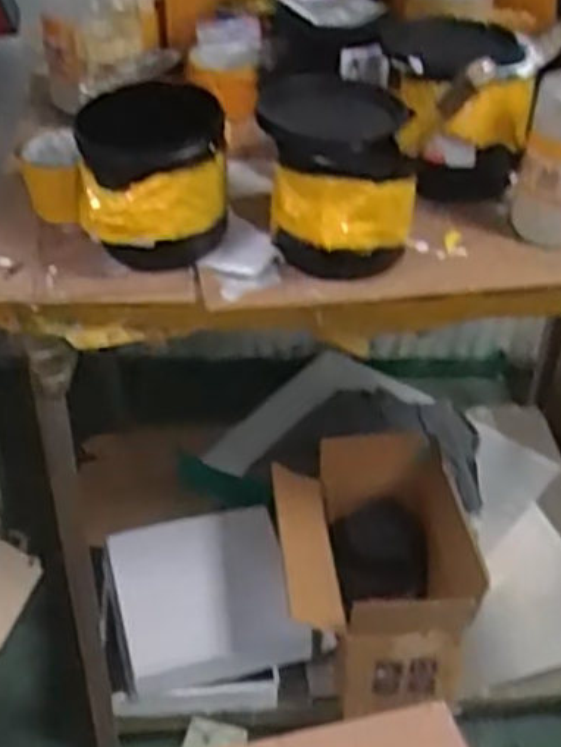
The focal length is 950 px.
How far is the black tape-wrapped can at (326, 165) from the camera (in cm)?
81.6
